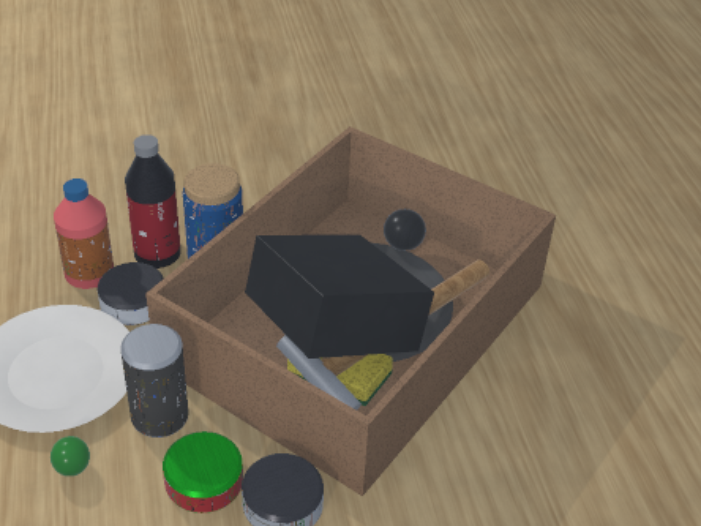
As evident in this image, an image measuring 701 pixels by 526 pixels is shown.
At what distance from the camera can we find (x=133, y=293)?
1.30 m

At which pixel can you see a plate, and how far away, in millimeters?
(51, 368), 1248 millimeters

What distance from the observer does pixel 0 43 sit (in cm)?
177.8

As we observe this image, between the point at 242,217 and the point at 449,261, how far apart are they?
0.29 m

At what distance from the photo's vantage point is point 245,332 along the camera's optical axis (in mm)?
1308

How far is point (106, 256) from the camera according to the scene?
1341 millimetres

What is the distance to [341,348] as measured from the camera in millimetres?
1154

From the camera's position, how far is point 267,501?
1.10 m

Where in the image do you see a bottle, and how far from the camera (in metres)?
(82, 236), 1.293 metres

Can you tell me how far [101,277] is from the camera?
132.5 centimetres

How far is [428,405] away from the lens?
3.962 ft

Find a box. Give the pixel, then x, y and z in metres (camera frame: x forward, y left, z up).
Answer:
(338, 296), at (1.120, 0.013, -0.035)

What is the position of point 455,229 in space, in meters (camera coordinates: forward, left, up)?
(1.414, -0.136, 0.044)

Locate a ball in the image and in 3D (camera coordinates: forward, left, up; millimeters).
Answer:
(70,455), at (1117, 297, -205)

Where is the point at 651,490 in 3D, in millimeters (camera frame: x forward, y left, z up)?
(1176, -314, -239)
